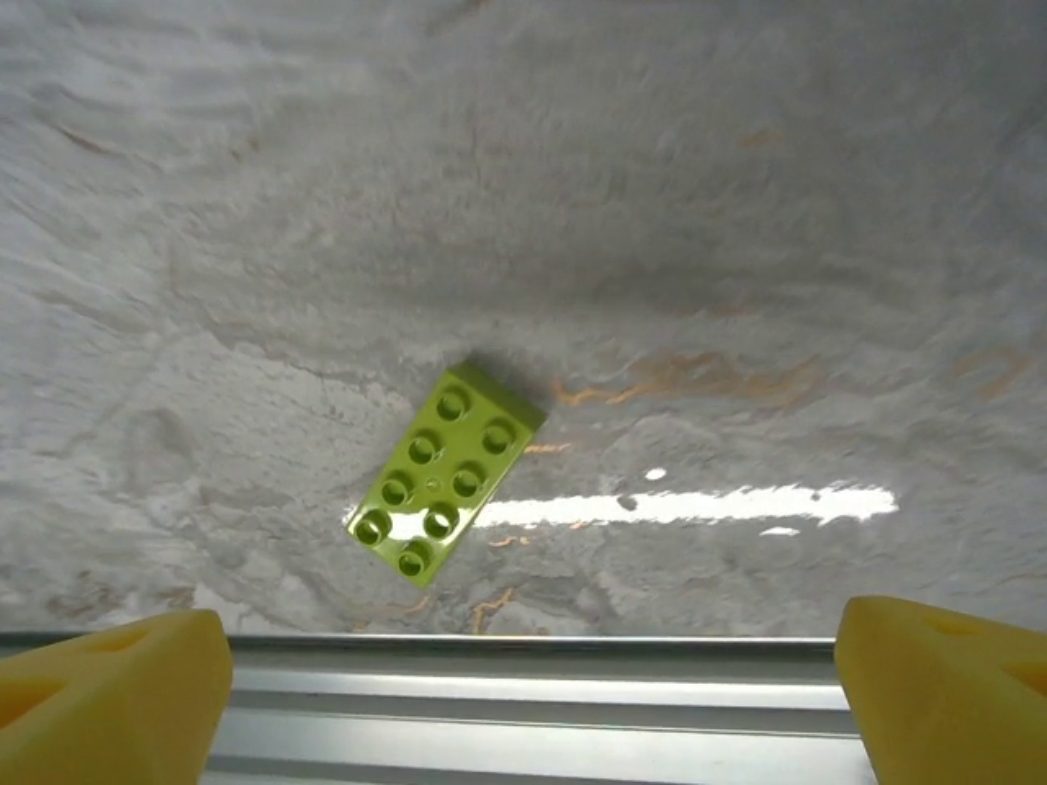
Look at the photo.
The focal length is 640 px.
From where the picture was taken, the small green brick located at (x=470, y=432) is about 18.4 cm away.
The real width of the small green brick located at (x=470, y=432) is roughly 3.0 cm.
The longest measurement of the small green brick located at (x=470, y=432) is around 6.5 cm.
